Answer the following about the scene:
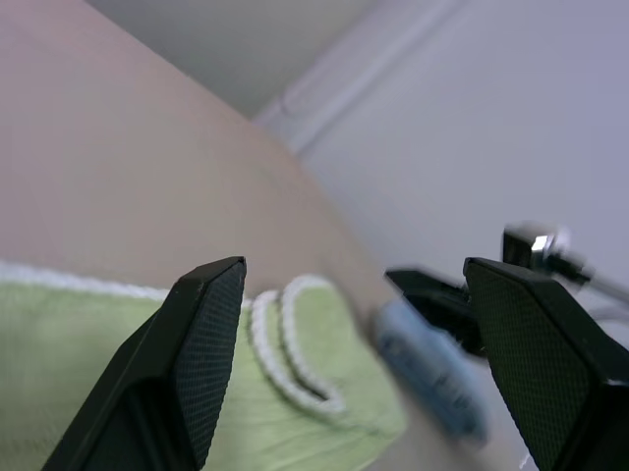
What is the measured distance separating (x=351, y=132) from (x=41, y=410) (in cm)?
80.6

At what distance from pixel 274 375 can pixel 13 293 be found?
4.94 inches

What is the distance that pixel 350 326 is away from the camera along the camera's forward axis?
320 millimetres

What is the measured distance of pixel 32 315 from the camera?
0.136 meters

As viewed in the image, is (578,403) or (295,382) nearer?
(578,403)

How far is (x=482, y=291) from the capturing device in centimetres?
9.5

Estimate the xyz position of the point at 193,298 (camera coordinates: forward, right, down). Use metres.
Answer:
(0.072, -0.023, 0.012)

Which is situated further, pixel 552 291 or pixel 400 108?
pixel 400 108

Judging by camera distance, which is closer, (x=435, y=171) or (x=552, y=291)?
(x=552, y=291)

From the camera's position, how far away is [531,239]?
11.01 inches

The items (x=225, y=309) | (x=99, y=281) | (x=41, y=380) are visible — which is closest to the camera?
(x=225, y=309)

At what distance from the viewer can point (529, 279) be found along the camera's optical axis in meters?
0.076

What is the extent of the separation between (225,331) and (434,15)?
0.923 m

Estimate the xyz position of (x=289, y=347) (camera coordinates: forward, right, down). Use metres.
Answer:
(0.238, -0.015, 0.068)

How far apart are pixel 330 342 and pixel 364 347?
0.163 feet

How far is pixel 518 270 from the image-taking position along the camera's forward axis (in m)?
0.085

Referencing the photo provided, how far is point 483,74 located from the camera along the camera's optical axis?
797 mm

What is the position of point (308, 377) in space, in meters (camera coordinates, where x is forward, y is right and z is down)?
(0.229, -0.004, 0.083)

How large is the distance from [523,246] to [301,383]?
0.189 meters

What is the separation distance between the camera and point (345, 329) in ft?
1.019

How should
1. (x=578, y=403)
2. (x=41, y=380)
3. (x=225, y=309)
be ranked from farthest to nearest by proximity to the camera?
(x=41, y=380) → (x=225, y=309) → (x=578, y=403)

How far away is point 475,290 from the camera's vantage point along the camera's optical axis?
0.099 meters

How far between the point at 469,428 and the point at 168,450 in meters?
0.432
